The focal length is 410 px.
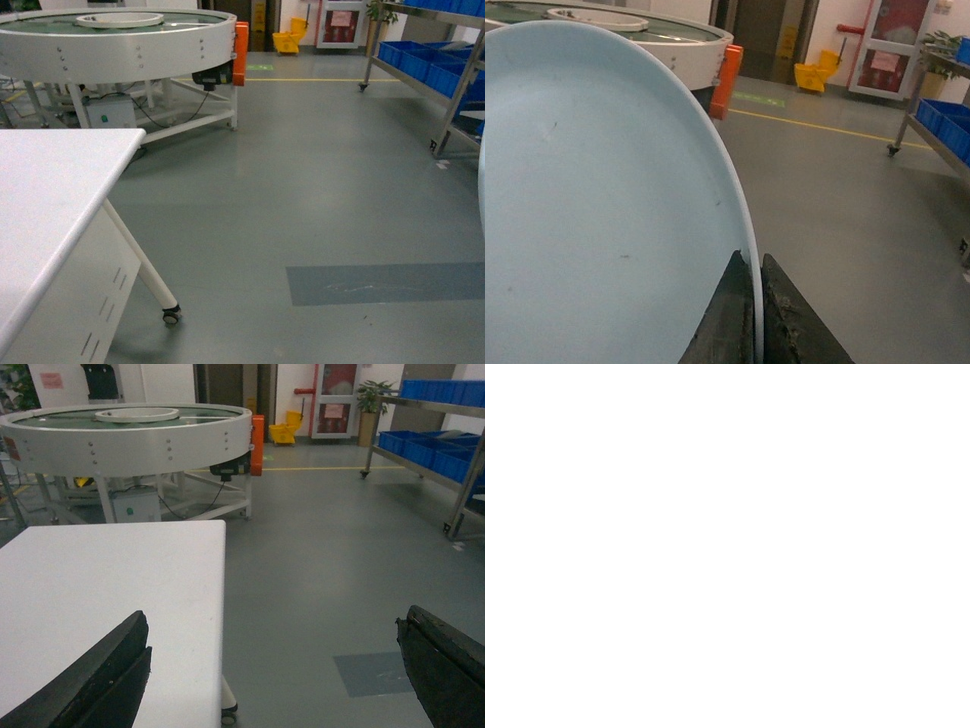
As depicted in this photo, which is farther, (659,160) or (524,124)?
(524,124)

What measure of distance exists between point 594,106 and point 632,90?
0.017 m

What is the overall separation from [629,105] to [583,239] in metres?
0.044

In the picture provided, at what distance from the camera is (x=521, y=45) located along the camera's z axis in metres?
0.139

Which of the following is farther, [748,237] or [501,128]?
[501,128]

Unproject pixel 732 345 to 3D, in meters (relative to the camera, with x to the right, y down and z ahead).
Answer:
(0.001, 0.028, 0.070)

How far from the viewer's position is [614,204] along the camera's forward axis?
0.417 ft

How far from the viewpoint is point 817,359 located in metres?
0.068

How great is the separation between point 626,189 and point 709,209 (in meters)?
0.034

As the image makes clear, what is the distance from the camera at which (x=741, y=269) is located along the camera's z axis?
0.088m

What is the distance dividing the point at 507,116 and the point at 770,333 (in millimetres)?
125

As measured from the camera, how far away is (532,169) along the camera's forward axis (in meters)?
0.141

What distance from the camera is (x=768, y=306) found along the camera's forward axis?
0.082 metres

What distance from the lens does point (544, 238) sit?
13.1 cm

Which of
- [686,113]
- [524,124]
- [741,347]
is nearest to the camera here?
[741,347]

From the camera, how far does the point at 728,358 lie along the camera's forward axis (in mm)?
67

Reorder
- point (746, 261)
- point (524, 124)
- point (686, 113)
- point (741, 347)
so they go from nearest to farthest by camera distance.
1. point (741, 347)
2. point (746, 261)
3. point (686, 113)
4. point (524, 124)

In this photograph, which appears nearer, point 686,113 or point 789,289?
point 789,289

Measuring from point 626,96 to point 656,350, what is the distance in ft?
0.241

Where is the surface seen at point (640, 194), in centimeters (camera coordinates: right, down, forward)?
(-2.7, 0.4, 12.4)

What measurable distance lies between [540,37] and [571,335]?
0.318ft

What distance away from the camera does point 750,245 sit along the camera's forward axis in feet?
0.310

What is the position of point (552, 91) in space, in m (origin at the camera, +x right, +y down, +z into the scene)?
(-0.061, -0.031, 0.140)
